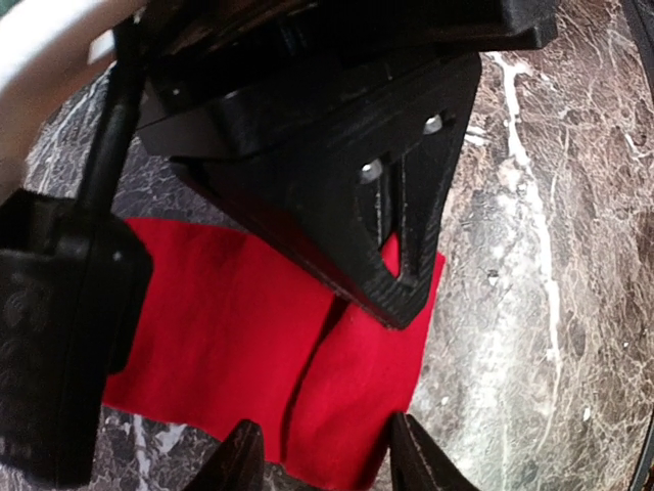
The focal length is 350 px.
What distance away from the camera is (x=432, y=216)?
0.292 feet

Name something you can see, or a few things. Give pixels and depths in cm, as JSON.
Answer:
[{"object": "socks", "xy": [235, 338], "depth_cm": 11.9}]

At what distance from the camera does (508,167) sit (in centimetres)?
13.0

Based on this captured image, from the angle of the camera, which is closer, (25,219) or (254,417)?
(25,219)

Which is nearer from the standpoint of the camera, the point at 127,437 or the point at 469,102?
the point at 469,102

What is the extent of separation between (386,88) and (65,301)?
0.188ft

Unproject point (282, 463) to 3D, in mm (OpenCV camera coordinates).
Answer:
(-13, 78, 109)

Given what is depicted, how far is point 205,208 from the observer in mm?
143

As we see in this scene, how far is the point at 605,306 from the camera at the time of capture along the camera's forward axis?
110 mm

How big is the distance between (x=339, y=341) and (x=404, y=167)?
0.177 ft

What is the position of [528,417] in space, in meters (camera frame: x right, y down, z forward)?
(0.079, 0.064, 0.105)

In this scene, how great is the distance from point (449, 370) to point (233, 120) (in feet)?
0.365

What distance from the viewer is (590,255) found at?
11.6cm

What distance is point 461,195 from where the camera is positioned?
13.0 centimetres

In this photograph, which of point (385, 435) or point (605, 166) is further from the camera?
point (605, 166)

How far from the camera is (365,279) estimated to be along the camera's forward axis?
3.05 inches

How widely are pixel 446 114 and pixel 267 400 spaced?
10.2cm

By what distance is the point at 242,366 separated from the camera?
0.115 meters
